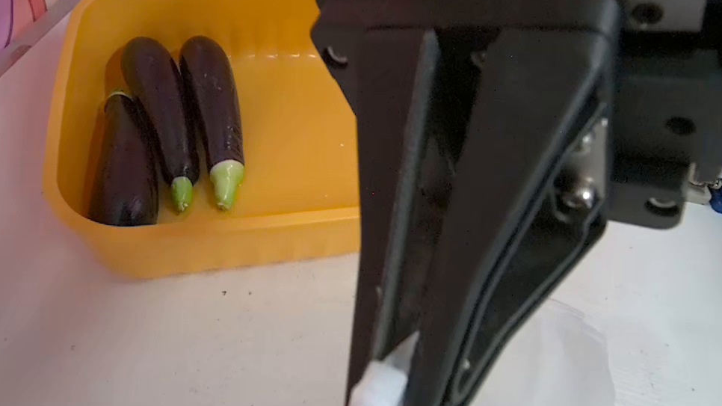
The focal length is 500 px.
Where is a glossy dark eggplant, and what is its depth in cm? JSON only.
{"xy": [128, 185], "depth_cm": 33.9}
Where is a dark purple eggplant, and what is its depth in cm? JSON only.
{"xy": [208, 79], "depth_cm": 40.9}
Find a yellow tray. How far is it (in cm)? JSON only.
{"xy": [293, 216], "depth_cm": 31.7}
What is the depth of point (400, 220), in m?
0.103
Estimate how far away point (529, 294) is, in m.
0.116
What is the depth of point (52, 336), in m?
0.302
